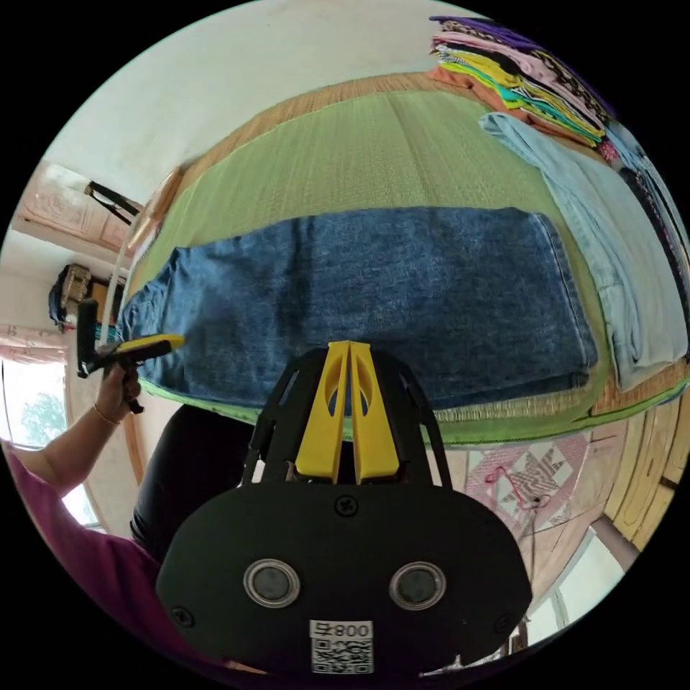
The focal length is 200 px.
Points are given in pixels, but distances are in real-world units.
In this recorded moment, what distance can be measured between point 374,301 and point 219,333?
0.154 meters

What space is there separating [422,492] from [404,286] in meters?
0.126

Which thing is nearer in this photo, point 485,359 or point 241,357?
point 485,359

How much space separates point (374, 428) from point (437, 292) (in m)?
0.105

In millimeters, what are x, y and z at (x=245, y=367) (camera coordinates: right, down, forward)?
(-91, 13, 166)

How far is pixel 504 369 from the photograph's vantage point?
110 mm

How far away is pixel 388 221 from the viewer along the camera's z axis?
0.148 metres

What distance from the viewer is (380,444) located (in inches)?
2.66

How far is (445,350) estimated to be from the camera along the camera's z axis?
123 mm

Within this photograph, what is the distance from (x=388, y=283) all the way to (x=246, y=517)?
0.490 feet

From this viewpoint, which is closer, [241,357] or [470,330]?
[470,330]

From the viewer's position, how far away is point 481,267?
122mm

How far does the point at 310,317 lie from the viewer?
0.505ft

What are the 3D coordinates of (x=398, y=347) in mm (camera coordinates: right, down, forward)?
(34, -3, 133)

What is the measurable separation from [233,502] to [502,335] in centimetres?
16.5

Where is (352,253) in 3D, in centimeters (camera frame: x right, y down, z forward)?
(0.4, -8.0, 15.2)

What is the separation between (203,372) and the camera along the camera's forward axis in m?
0.180

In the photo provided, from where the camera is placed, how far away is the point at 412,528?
0.039 metres

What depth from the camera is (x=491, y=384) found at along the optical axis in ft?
0.369

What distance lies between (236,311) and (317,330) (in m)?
0.091
